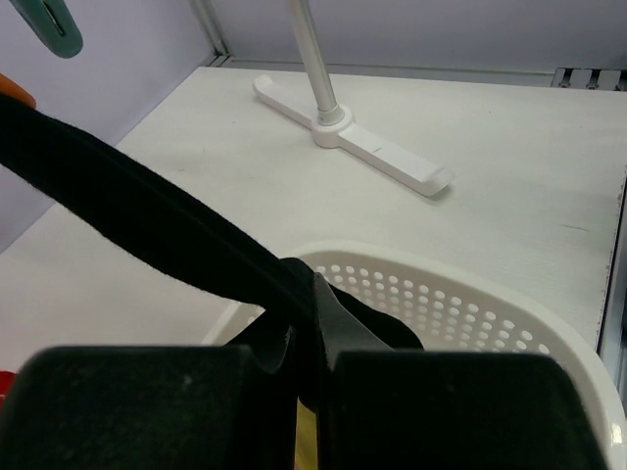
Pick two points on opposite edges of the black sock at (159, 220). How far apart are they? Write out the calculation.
Physical size ~ 2.1 cm
Opposite edges: (137, 256), (180, 189)
Size in pixels = sqrt((180 - 137)**2 + (256 - 189)**2) = 80 px
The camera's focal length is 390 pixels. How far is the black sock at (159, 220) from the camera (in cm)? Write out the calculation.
Depth = focal length * physical size / size in pixels = 390 * 2.1 / 80 = 10.2 cm
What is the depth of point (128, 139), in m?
0.653
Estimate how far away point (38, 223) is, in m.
0.569
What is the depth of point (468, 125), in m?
0.460
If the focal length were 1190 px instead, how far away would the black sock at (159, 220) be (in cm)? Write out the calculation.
Depth = focal length * physical size / size in pixels = 1190 * 2.1 / 80 = 31.2 cm
